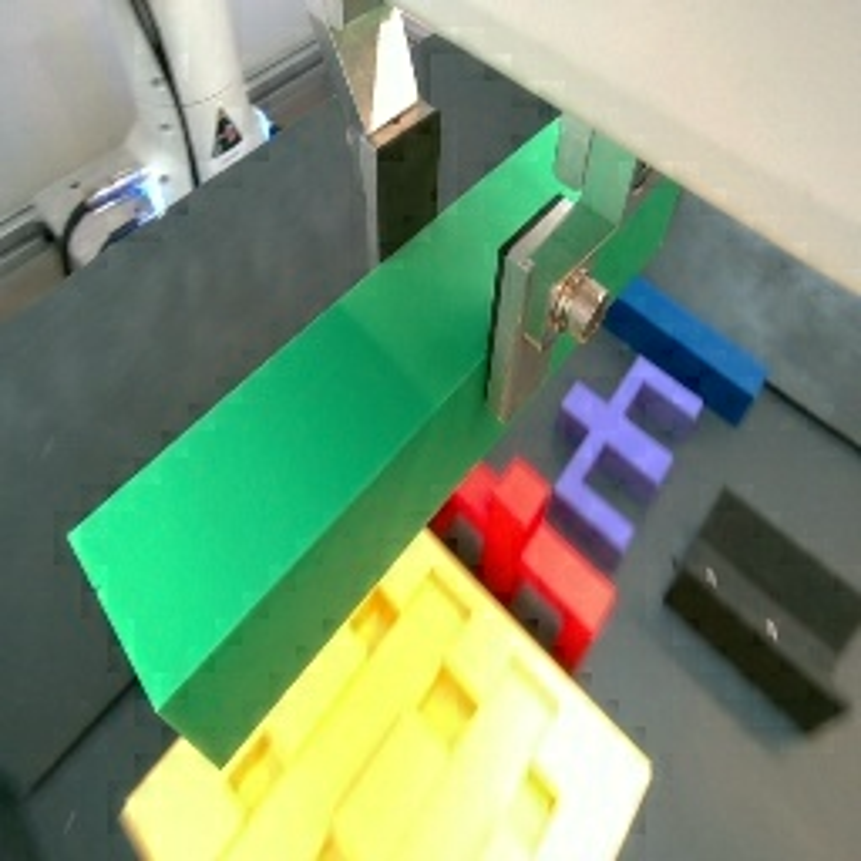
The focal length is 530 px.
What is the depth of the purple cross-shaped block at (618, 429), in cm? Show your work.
True size: about 15.6 cm
Edge pixels: (568, 524), (653, 367)
Size in the image = sqrt((653 - 568)^2 + (524 - 367)^2) = 179 px
Depth = focal length * true size / size in the image = 530 * 15.6 / 179 = 46.2 cm
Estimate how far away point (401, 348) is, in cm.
14.5
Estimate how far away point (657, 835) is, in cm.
35.3
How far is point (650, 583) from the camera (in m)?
0.438
